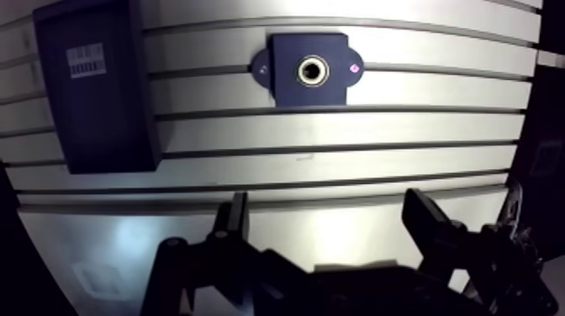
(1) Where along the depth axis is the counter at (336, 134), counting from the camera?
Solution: 14.7 in
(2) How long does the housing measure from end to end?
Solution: 4.7 in
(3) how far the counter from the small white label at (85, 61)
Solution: 12.1 in
